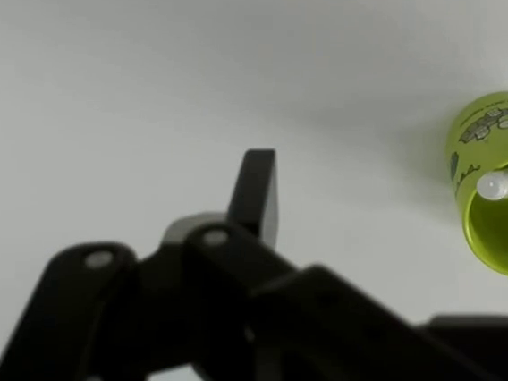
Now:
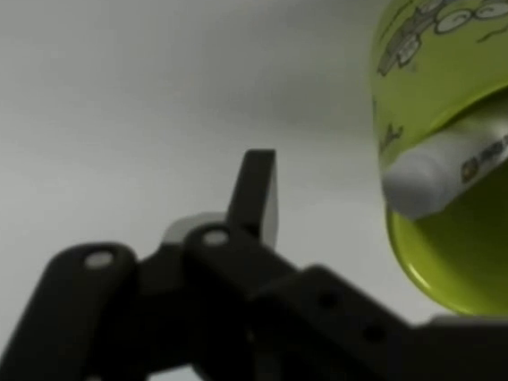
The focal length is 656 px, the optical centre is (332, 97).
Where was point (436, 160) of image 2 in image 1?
[501, 178]
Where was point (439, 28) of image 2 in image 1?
[500, 125]
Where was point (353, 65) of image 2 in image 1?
[438, 135]
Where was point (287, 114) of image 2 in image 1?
[393, 155]
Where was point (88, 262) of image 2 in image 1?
on the gripper
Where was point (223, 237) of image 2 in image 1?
on the gripper
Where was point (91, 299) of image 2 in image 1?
on the gripper
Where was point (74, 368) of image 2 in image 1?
on the gripper
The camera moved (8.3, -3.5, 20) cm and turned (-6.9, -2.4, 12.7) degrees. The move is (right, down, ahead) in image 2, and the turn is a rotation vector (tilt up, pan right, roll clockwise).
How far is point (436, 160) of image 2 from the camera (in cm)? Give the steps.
In image 1: (501, 178)
Lens distortion: small
With the camera's turn undone = (501, 178) rotated by (6.9, 2.4, -12.7) degrees = (535, 57)
Parallax in y = 57 - 160 = -103 px
Pixels from centre = 57 - 97 = -40 px
Depth = (focal length × move down - pixels from centre × move ahead) / parallax = (656 × (-3.5) - (-40) × 20) / (-103) = (-2296 - (-800)) / (-103) = -1496 / (-103) = 14.5 cm
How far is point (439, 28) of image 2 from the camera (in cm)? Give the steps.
In image 1: (500, 125)
Lens distortion: small
With the camera's turn undone = (500, 125) rotated by (6.9, 2.4, -12.7) degrees = (524, 5)
Parallax in x = 524 - 439 = 85 px
Pixels from centre = 524 - 332 = 192 px
Depth = (focal length × move right - pixels from centre × move ahead) / parallax = (656 × 8.3 - 192 × 20) / 85 = (5444.8 - 3840) / 85 = 1604.8 / 85 = 18.9 cm
